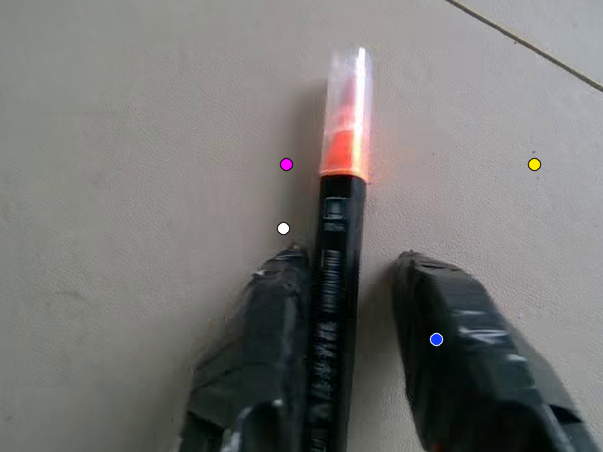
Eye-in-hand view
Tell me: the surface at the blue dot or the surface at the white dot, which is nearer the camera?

surface at the blue dot

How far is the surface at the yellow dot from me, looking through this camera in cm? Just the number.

11.1

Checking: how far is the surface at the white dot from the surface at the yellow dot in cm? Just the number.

6.8

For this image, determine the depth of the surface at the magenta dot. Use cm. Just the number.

11.1

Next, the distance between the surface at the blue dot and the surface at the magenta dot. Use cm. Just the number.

6.0

